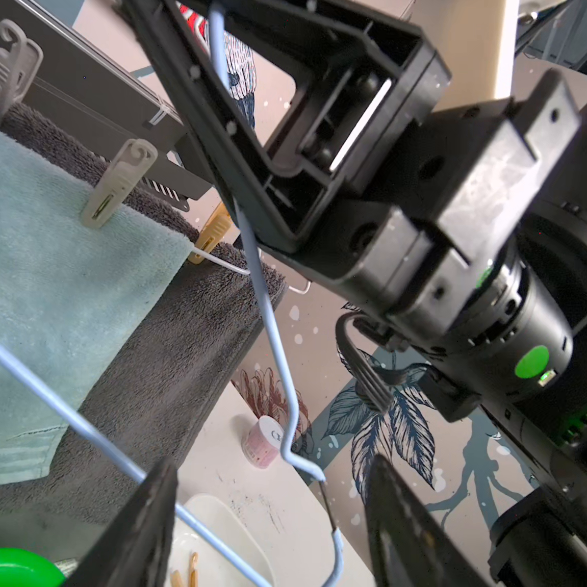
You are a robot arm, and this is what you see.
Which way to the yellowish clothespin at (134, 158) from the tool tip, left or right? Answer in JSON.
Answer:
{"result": "left"}
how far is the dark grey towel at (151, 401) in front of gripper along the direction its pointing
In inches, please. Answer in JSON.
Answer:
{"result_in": 6.8}
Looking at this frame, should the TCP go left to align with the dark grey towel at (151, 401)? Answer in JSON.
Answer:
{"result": true}
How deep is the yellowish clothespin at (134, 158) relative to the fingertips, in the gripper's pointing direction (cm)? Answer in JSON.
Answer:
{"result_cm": 12.9}
